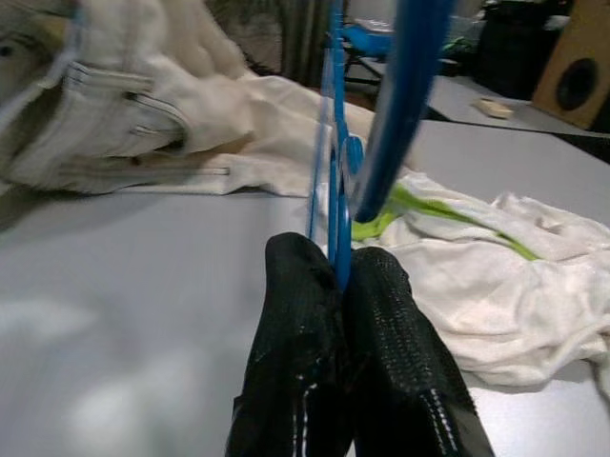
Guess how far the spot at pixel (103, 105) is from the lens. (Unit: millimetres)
260 mm

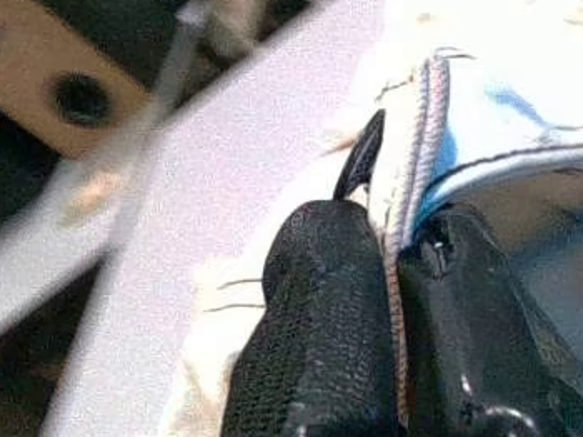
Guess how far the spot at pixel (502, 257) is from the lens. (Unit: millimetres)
75 mm

